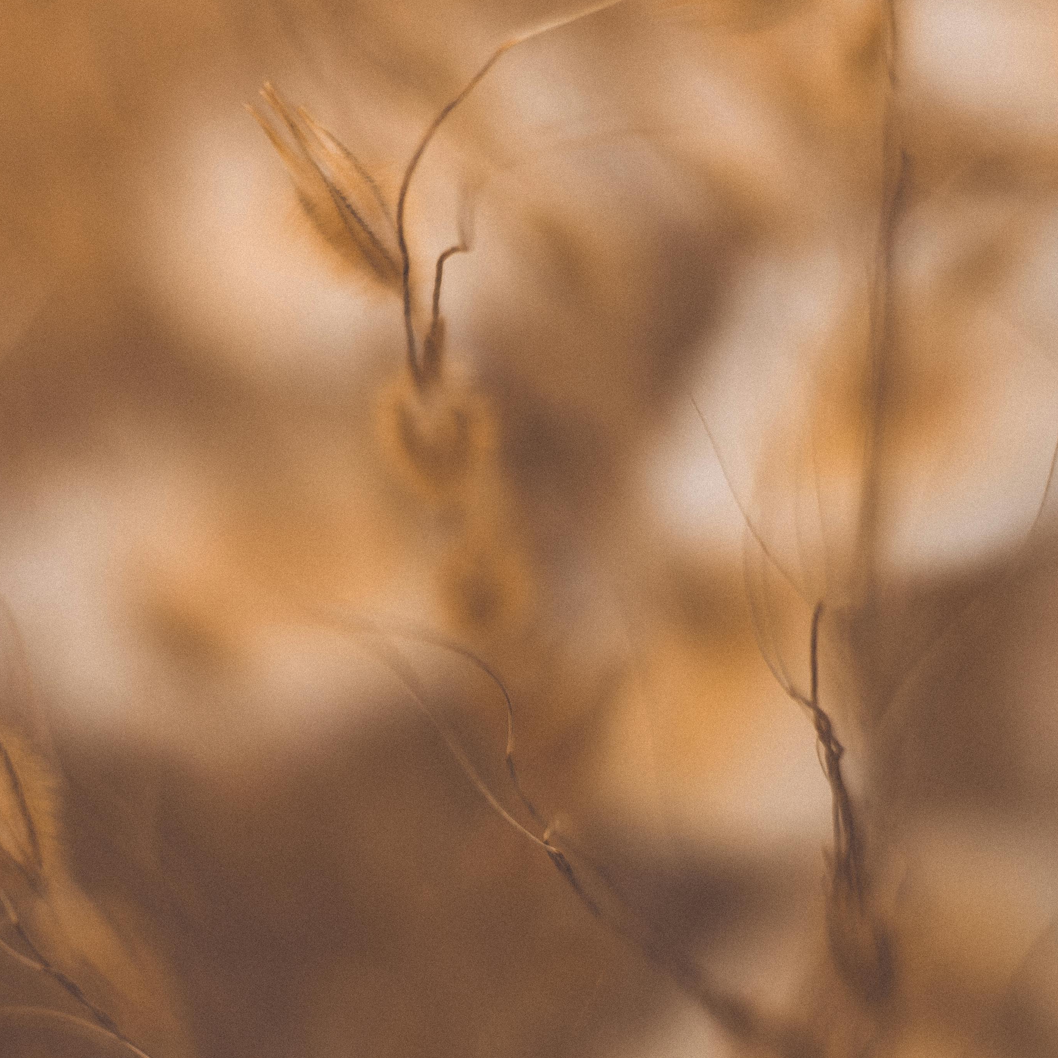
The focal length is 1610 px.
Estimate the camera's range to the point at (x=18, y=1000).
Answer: 72 mm
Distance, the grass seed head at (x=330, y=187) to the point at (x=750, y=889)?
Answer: 36 mm
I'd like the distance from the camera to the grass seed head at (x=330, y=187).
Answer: 69 mm
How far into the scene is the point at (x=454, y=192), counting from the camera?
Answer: 69 mm
